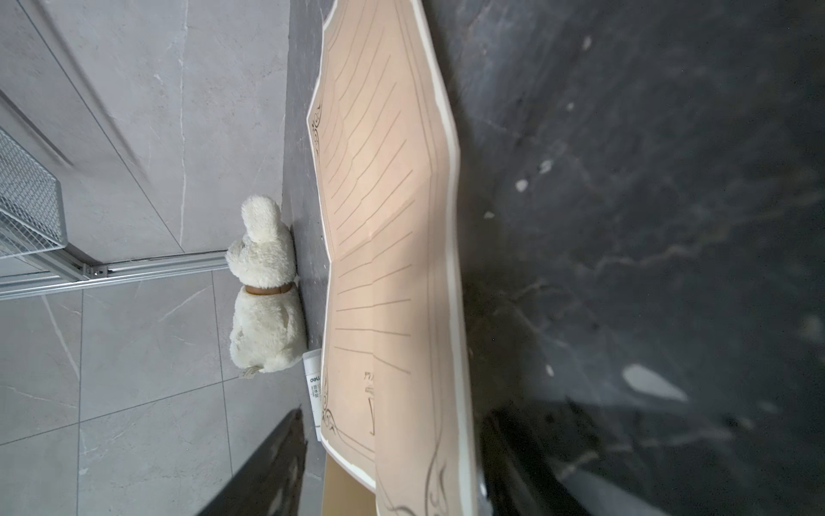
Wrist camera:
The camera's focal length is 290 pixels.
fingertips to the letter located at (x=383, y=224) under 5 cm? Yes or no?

No.

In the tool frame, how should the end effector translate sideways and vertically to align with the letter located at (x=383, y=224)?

0.4 cm left, then 3.5 cm up.

